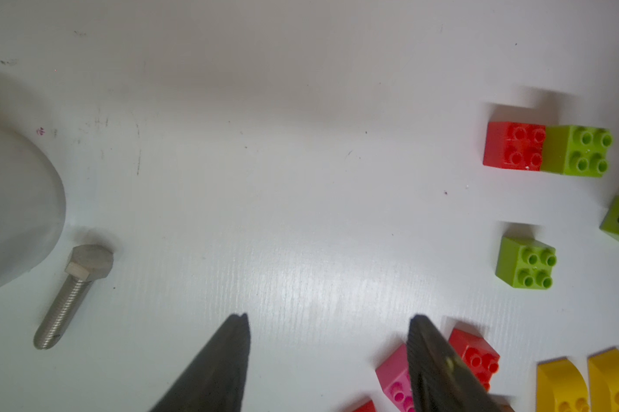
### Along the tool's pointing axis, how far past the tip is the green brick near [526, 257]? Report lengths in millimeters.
103

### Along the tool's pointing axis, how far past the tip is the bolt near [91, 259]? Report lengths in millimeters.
72

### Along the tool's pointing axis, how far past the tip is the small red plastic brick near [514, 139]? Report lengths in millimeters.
132

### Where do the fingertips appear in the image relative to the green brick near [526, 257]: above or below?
below

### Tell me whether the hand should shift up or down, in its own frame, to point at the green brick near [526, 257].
down

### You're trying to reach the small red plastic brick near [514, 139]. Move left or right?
right

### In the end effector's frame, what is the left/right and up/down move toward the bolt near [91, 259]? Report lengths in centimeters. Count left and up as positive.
[14.6, -4.0]

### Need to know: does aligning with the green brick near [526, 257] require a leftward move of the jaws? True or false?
false

